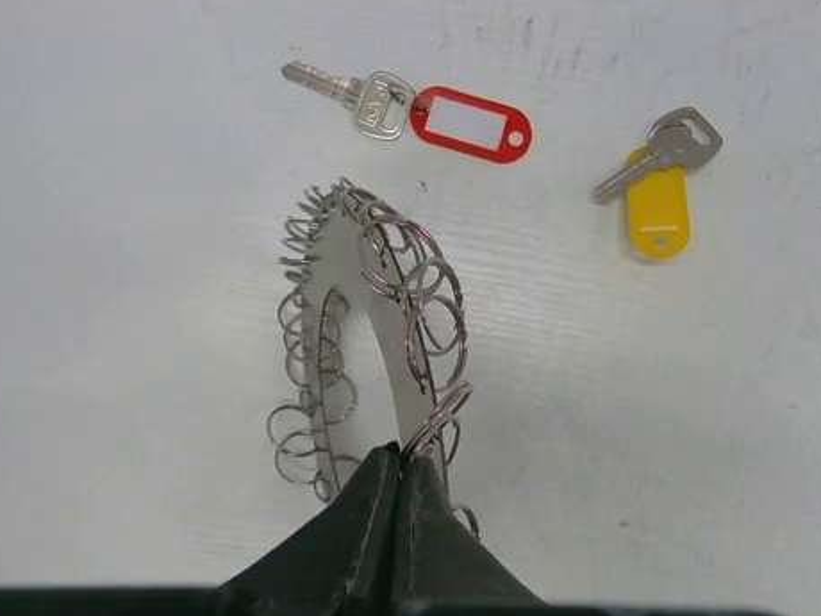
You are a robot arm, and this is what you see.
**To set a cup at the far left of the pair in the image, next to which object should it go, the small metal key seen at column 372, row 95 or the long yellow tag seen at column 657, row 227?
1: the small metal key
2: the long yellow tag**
1

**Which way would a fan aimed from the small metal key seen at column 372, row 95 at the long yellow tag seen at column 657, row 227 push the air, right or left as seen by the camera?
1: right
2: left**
1

